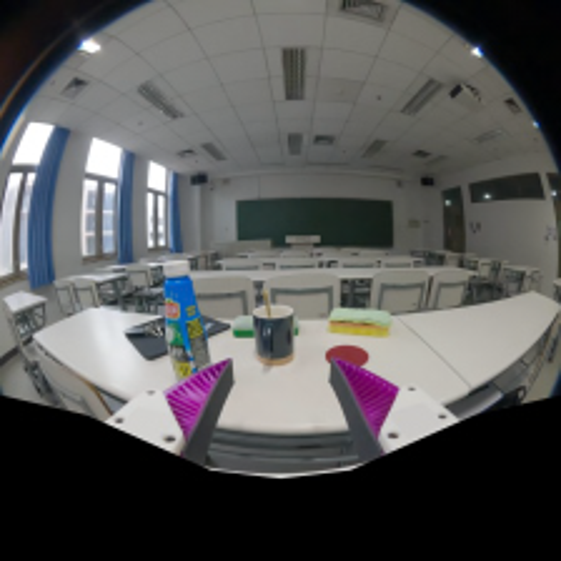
Looking at the surface at (279, 101) and the green chalkboard @ (314, 221), the one further back is the green chalkboard @ (314, 221).
Measured in 3D, the distance from the dark cup @ (276, 329) to the surface at (391, 138) is 427cm.
The bottle @ (184, 326) appears at a camera distance of 30cm.
When the dark cup @ (276, 329) and the surface at (294, 231) are compared by camera distance, the farther is the surface at (294, 231).
The direct distance between the surface at (294, 231) and the pale table @ (427, 346) works out to 481cm.
The surface at (391, 138) appears at a camera distance of 301cm.
The 3D distance between the bottle @ (184, 326) and the surface at (279, 101) comes to 312cm.
The 3D distance between the surface at (296, 103) and the green chalkboard @ (314, 221) comes to 297cm.
